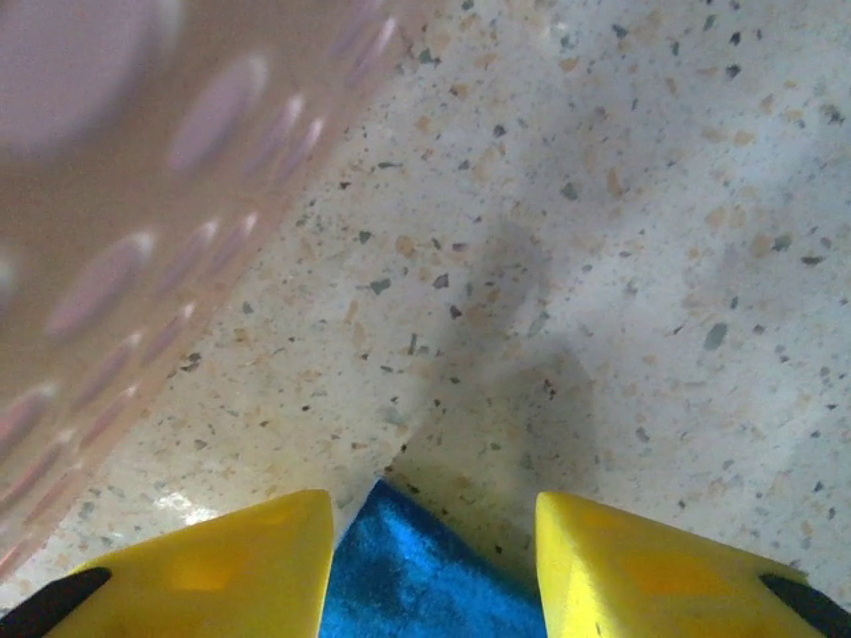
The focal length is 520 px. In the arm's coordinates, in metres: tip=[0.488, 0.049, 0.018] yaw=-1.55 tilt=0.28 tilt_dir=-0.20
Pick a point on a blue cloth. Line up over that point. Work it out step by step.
Blue cloth: at (406, 578)
Where the gripper would land: (430, 491)
Error right in the picture ≈ -0.005 m
Error up in the picture ≈ -0.017 m
Picture right, in the arm's axes = (cos(yaw), sin(yaw)) = (cos(-1.55), sin(-1.55)) = (0.021, -1.000)
Picture up, in the arm's axes = (-sin(yaw), cos(yaw)) = (1.000, 0.021)
Move = error right · picture right + error up · picture up = -0.005 · (0.021, -1.000) + (-0.017) · (1.000, 0.021) = (-0.017, 0.005) m
Goal = tip + move = (0.488, 0.049) + (-0.017, 0.005) = (0.471, 0.054) m
Length of the move = √((-0.017)² + 0.005²) = 0.018 m
Lined up to begin with (within 0.02 m)? 0.018 < 0.02, so yes
